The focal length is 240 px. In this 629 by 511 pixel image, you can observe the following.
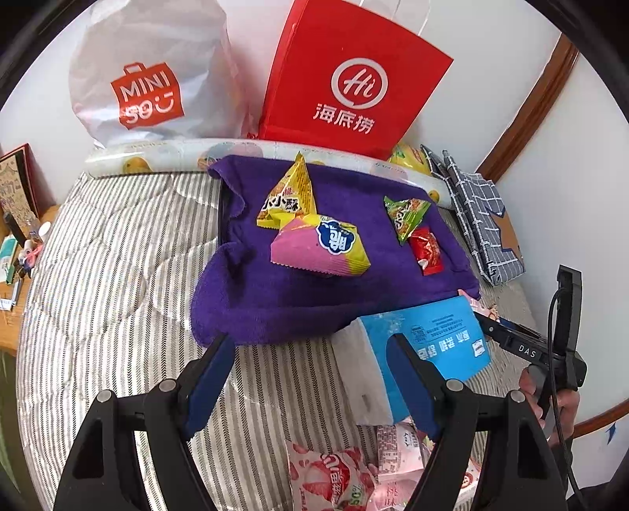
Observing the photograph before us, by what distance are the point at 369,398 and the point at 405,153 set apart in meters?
0.455

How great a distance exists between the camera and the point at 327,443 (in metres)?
0.165

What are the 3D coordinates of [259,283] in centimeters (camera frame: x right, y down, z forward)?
(-4.8, 1.0, 22.2)

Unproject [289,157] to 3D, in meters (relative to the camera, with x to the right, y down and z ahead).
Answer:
(-0.028, -0.152, 0.293)

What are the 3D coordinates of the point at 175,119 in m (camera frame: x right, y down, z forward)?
(-0.169, -0.192, 0.221)

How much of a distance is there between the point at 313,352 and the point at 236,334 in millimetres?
72

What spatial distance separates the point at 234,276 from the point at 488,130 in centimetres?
76.3

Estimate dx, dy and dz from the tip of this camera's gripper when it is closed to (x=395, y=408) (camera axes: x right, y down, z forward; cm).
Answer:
(6.0, 6.1, 1.3)

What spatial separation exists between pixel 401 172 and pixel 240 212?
11.20 inches

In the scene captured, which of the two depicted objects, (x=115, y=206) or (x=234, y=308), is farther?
(x=115, y=206)

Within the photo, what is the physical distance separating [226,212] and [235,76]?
21.2 cm

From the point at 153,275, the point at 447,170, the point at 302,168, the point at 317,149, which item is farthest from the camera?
the point at 447,170

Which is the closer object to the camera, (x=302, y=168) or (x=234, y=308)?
(x=234, y=308)

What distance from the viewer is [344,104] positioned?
291 millimetres

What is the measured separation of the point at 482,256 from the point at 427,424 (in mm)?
430

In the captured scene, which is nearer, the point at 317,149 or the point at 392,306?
the point at 392,306

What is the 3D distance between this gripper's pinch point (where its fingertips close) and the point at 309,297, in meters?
0.103

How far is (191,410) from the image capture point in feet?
0.204

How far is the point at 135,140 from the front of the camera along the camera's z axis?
21.9cm

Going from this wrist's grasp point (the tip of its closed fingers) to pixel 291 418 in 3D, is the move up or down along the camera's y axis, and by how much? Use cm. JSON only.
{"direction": "down", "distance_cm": 8.3}

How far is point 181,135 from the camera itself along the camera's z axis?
244mm

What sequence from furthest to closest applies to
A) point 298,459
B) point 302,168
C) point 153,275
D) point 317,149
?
point 317,149
point 302,168
point 153,275
point 298,459

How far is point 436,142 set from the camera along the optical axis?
506mm

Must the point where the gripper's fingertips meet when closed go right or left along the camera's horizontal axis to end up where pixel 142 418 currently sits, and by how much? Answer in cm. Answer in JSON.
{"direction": "left", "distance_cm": 5.7}

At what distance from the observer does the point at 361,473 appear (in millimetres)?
138

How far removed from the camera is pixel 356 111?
301 millimetres

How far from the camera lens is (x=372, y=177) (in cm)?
34.1
